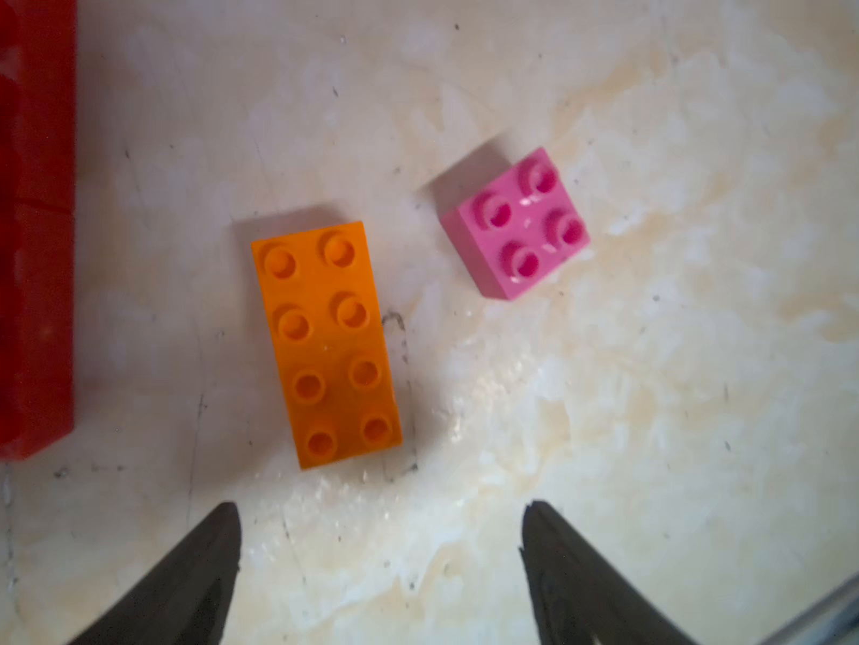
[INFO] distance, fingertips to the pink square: 88 millimeters.
